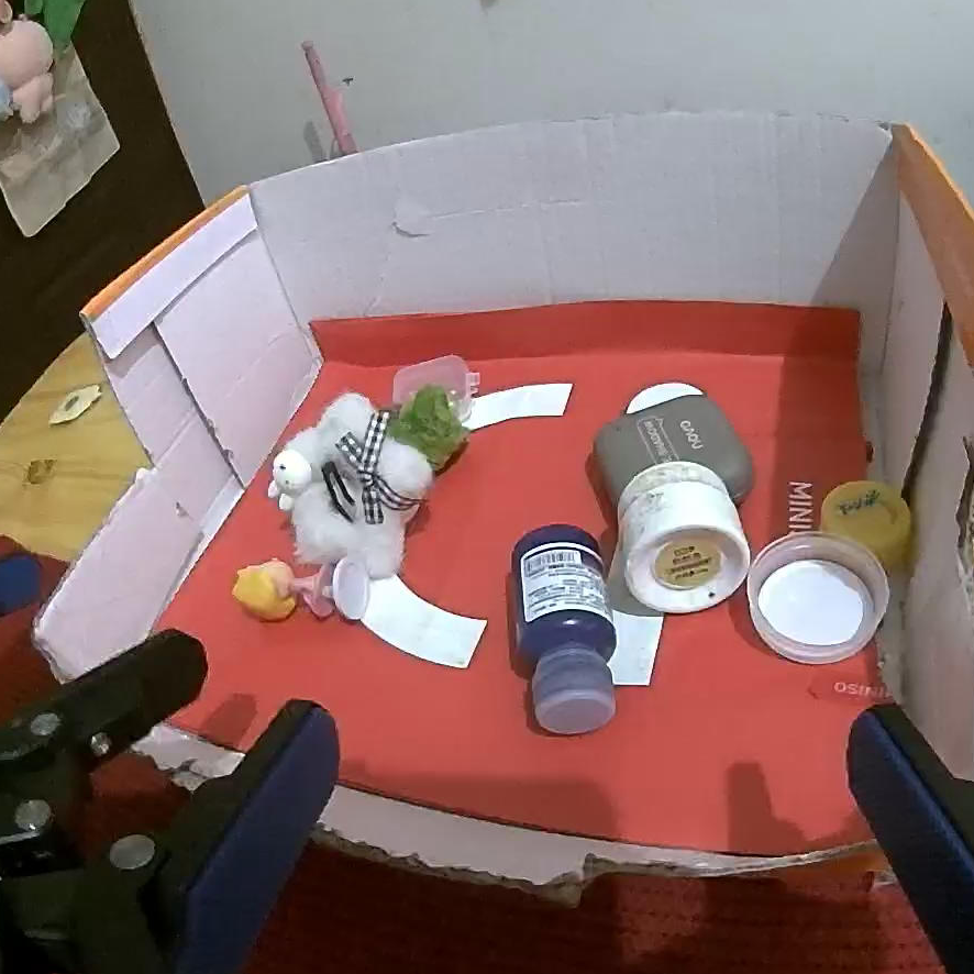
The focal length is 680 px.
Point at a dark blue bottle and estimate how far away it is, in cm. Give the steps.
Position in the image: (562, 619)
Edges: (551, 525), (577, 735)
Apparent span = √((577 - 551)² + (735 - 525)²) = 212 px
True span ≈ 6.1 cm
Depth = focal length · true span / apparent span = 680 · 6.1 / 212 = 19.6 cm
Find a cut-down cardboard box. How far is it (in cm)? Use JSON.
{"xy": [595, 185], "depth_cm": 23.9}
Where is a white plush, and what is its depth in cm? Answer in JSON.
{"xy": [364, 493], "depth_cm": 21.8}
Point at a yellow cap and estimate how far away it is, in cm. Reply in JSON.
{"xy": [866, 517], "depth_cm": 19.9}
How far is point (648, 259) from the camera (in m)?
0.257
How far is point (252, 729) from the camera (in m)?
0.192
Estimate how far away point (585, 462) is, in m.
0.257
